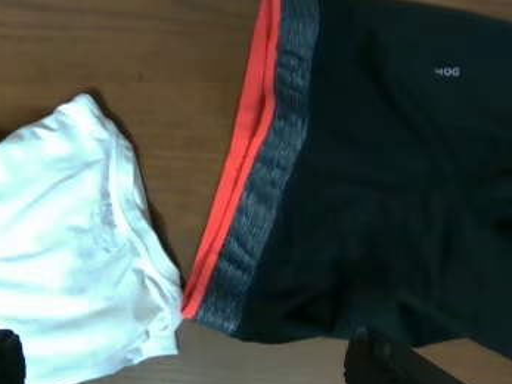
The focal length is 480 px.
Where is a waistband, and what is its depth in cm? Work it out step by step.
Location: (269, 132)
Edges: (230, 146), (295, 163)
Span in pixels = sqrt((295 - 230)**2 + (163 - 146)**2) = 67 px
Real span ~ 6.2 cm
Distance = focal length * real span / span in pixels = 480 * 6.2 / 67 = 44.4 cm
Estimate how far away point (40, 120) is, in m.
0.446
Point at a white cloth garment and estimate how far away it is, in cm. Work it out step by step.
Location: (43, 265)
Edges: (1, 143), (80, 381)
Span in pixels = sqrt((80 - 1)**2 + (381 - 143)**2) = 251 px
Real span ~ 20.7 cm
Distance = focal length * real span / span in pixels = 480 * 20.7 / 251 = 39.6 cm
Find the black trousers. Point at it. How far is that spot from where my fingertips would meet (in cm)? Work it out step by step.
Where the fingertips would meet: pixel (181, 353), depth ~ 9.5 cm
Black trousers: pixel (443, 139), depth ~ 44.8 cm
Ahead = object depth - fingertip depth = 44.8 - 9.5 = 35.3 cm
Right of the fingertips ~ 24.2 cm
Down from the fingertips ~ -7.5 cm
Total distance = sqrt(ahead**2 + right**2 + down**2) = sqrt(35.3**2 + 24.2**2 + (-7.5)**2) = 43.5 cm
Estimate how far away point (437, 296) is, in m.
0.421
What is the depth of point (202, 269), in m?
0.437
